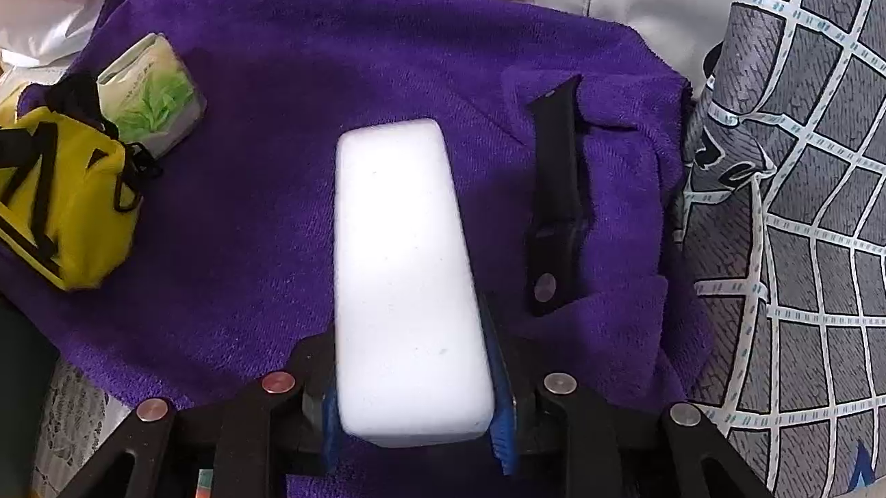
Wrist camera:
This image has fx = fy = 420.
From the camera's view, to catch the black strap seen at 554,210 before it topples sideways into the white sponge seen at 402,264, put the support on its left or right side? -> Left.
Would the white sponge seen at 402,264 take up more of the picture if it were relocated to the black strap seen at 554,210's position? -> No.
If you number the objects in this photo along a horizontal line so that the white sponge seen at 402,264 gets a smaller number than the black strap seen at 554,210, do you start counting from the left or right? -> Left.
